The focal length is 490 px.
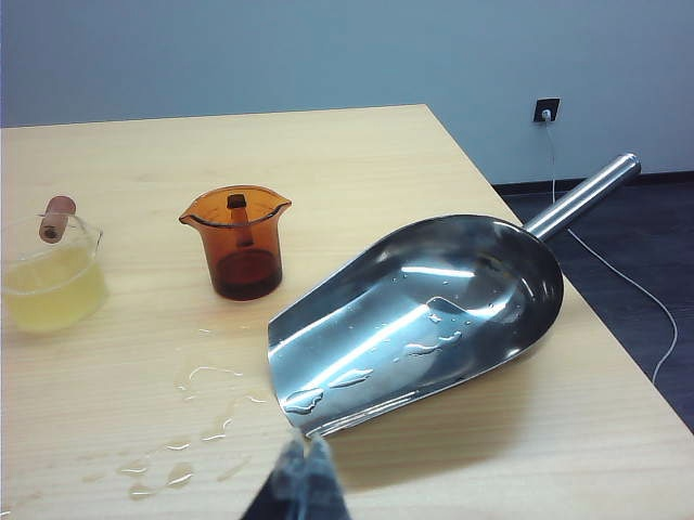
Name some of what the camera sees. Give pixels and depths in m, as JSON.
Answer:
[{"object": "measuring cup", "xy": [49, 271], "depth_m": 0.303}]

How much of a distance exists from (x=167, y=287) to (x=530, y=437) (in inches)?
10.00

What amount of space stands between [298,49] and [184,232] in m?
1.403

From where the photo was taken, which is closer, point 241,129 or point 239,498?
point 239,498

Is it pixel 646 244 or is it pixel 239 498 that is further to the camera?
pixel 646 244

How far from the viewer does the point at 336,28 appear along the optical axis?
1.627m

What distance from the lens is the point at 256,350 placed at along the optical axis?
29.9 cm

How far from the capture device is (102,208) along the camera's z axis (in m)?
0.452

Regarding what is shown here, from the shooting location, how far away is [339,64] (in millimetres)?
1695

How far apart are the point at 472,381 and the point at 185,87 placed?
165.5cm

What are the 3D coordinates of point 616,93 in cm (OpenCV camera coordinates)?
(102.0, -63.9, 192.0)

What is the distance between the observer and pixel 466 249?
12.47 inches

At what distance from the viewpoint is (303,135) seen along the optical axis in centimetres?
60.0

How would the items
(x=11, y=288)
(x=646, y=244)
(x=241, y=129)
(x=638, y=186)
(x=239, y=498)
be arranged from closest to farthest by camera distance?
(x=239, y=498) < (x=11, y=288) < (x=241, y=129) < (x=646, y=244) < (x=638, y=186)

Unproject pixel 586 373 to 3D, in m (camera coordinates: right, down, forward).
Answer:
(0.133, 0.065, 0.282)

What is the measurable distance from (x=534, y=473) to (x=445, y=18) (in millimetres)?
1719

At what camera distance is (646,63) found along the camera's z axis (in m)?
1.867

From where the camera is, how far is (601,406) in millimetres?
263
